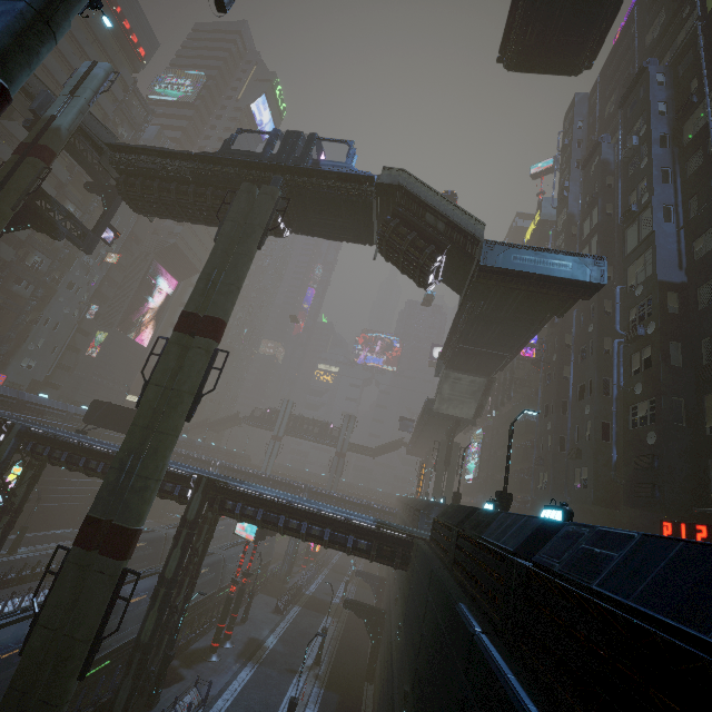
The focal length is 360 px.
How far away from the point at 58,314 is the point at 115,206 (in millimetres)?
31815

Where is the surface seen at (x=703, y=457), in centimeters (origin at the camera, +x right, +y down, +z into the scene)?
(1556, 455, 1593)

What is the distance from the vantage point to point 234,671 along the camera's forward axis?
80.6 feet

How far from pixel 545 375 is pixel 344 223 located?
22974 mm

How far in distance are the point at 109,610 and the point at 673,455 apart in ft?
78.6

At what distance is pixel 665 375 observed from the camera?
1753 centimetres

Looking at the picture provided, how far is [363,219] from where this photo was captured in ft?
73.9

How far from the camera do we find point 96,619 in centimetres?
1250

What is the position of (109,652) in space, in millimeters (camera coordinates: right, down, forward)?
(-13649, 16422, 19719)

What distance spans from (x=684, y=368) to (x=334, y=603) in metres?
43.5

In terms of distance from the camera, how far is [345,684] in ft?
87.2

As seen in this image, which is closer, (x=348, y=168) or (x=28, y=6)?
(x=28, y=6)

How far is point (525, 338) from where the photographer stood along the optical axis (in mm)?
25203

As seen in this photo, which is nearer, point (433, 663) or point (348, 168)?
point (433, 663)

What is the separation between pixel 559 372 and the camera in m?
30.1

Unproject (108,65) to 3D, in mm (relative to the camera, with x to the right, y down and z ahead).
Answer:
(-17166, -20174, 24688)

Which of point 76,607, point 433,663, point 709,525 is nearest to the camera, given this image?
point 433,663

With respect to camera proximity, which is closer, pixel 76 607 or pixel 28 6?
pixel 28 6

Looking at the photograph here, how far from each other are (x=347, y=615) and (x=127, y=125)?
245 feet

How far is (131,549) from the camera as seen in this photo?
1343 centimetres

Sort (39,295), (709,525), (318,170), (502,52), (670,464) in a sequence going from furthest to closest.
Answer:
1. (39,295)
2. (502,52)
3. (318,170)
4. (670,464)
5. (709,525)

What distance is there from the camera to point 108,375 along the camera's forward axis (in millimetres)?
58812

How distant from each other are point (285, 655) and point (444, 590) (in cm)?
2716
